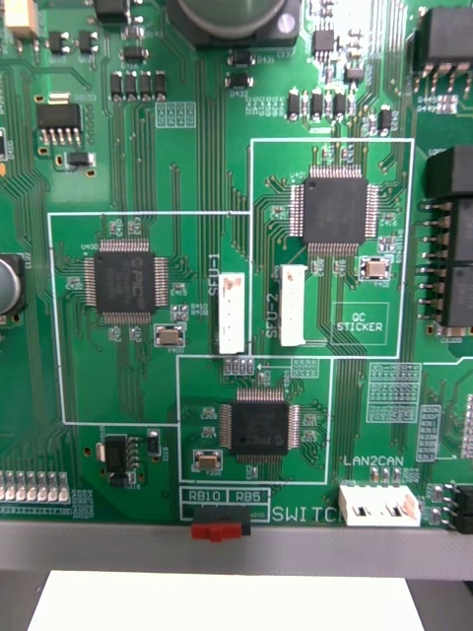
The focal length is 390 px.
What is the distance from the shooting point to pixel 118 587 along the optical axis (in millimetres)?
207

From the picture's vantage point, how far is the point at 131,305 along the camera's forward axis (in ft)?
0.210

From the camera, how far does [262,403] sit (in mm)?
66

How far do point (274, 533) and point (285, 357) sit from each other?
3.4cm

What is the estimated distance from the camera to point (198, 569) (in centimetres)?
7.3

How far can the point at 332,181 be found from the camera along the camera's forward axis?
0.060 metres

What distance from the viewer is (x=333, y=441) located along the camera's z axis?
0.222ft

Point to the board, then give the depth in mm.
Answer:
[138, 394], 67 mm

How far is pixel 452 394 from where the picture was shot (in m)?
0.066

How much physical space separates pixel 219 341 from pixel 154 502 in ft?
0.108

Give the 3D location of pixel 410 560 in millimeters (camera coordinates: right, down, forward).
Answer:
(34, 46, 72)

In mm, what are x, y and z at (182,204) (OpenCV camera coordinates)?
(-8, -18, 62)

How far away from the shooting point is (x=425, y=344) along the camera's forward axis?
0.064m
